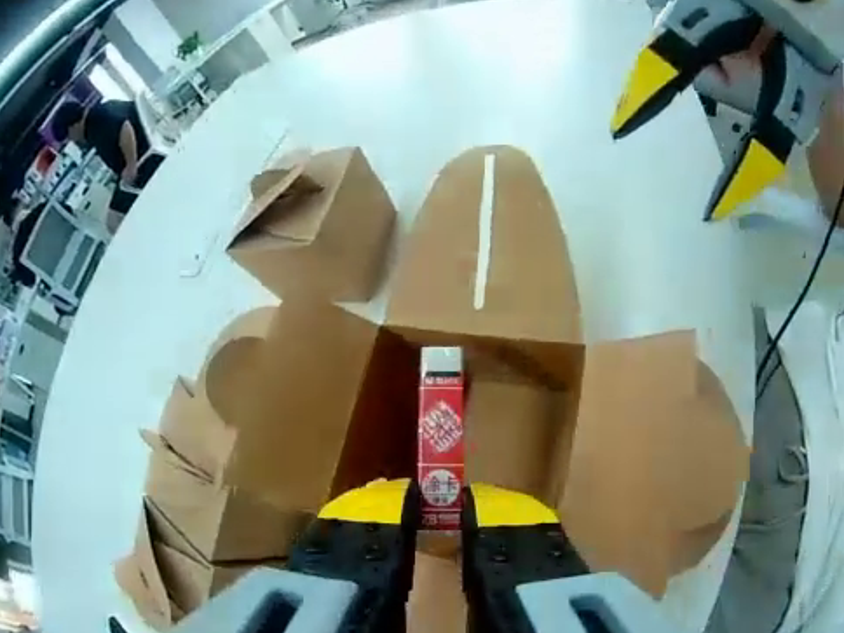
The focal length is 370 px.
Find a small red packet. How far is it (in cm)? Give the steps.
Position in the image: (442, 363)
Endpoints: (419, 438), (462, 438)
Apparent size = 462 - 419 = 43 px
True size ≈ 1.5 cm
Distance = focal length * true size / apparent size = 370 * 1.5 / 43 = 12.9 cm
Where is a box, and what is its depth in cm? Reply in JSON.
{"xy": [314, 232], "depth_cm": 22.4}
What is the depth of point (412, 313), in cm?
17.0
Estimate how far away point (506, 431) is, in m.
0.211
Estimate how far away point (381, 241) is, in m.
0.301
